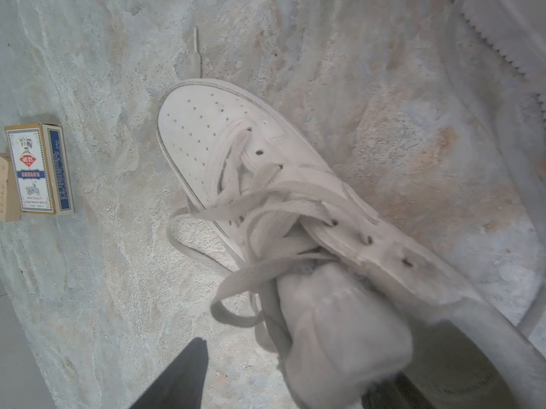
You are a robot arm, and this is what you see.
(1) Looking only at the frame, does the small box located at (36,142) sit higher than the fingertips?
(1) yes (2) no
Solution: (1)
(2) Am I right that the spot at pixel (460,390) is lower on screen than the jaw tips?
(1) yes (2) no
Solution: (1)
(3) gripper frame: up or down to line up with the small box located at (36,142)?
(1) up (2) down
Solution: (1)
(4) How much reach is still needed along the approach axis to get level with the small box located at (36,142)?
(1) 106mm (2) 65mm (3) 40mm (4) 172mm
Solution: (4)
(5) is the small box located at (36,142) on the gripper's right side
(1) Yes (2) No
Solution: (2)
